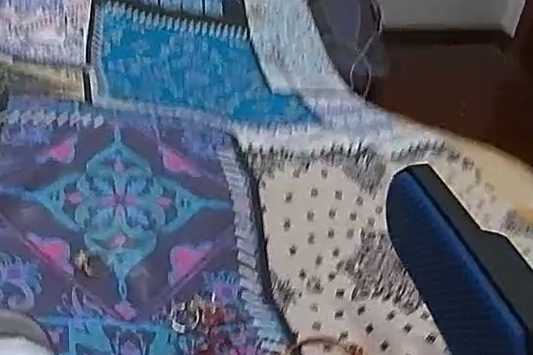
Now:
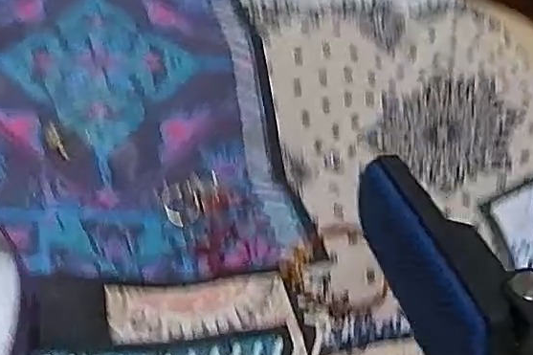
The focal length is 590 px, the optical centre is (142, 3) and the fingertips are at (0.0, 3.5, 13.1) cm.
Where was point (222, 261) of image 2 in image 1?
out of view
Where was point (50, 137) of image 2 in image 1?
[78, 260]
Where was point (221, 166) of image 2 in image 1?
[219, 288]
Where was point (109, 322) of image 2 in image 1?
out of view
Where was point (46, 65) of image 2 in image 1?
[75, 201]
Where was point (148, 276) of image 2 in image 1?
out of view
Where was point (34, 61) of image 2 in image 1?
[66, 197]
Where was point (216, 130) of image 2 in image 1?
[217, 259]
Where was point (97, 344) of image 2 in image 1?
out of view
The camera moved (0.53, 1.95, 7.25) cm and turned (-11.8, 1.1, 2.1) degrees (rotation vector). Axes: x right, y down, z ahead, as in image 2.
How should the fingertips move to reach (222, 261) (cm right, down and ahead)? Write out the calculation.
In image 1: out of view, so can't triangulate
Depth by eye ≈ 26.4 cm
Right of the camera ≈ 3.9 cm
Down from the camera ≈ 12.5 cm
Offset = (right, down, depth) - fingertips = (3.9, 12.5, 26.4) - (0.0, 3.5, 13.1) = (3.9, 9.0, 13.3) cm
Between the fingers? no
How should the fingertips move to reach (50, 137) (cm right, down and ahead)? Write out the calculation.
In image 1: (78, 260)
Lens distortion: too large to triangulate
Depth by eye ≈ 31.1 cm
Right of the camera ≈ -5.0 cm
Down from the camera ≈ 7.3 cm
Offset = (right, down, depth) - fingertips = (-5.0, 7.3, 31.1) - (0.0, 3.5, 13.1) = (-5.0, 3.8, 18.0) cm
Between the fingers? no
